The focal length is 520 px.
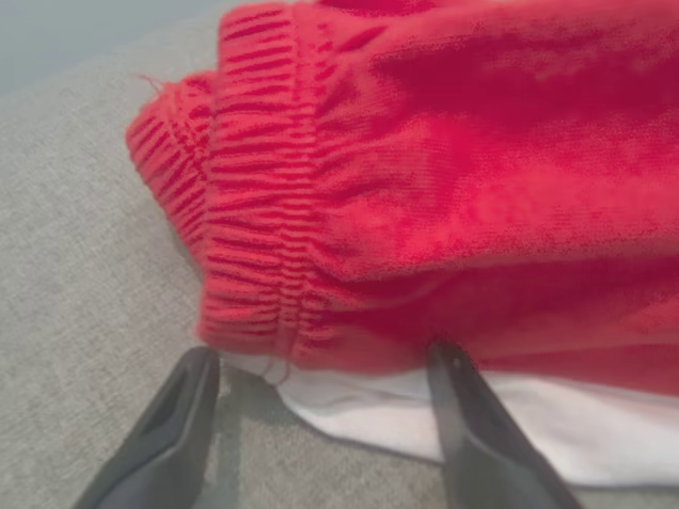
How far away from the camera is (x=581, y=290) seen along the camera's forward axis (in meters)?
0.099

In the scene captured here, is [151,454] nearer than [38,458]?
Yes

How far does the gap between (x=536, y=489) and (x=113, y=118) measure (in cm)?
20.9

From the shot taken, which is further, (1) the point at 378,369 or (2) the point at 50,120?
(2) the point at 50,120

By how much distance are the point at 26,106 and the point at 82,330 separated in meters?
0.159

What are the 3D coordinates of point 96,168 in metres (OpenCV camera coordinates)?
(-0.086, -0.030, 0.190)

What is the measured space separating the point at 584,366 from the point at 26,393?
12.7 cm

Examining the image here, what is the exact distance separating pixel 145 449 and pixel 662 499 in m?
0.094

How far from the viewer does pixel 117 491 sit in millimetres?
66

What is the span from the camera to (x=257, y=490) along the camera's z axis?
0.099 metres

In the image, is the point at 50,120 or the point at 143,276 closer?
the point at 143,276

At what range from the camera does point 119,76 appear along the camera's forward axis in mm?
251

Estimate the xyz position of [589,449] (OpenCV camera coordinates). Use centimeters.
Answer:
(4.8, 3.8, 9.7)

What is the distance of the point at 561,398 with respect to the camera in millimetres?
104

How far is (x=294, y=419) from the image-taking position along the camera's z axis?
0.353 feet

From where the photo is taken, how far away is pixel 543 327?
0.102 metres

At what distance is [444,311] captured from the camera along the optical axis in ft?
0.332

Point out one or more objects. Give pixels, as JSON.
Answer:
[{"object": "ribbed red waistband", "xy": [253, 183]}, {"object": "white band", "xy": [664, 443]}]
